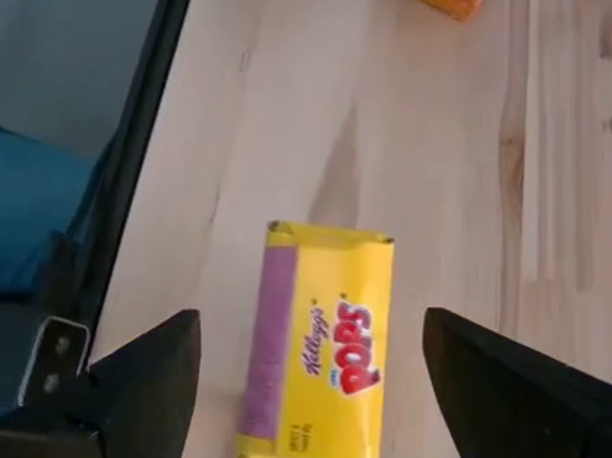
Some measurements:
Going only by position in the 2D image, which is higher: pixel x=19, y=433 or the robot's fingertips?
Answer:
The robot's fingertips.
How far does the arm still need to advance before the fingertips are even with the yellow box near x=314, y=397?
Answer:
1.1 centimetres.
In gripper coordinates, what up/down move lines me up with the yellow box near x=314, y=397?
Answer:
2.9 centimetres down.
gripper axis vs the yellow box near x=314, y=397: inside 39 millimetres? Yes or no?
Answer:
Yes.
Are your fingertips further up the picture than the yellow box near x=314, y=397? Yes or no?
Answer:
Yes.
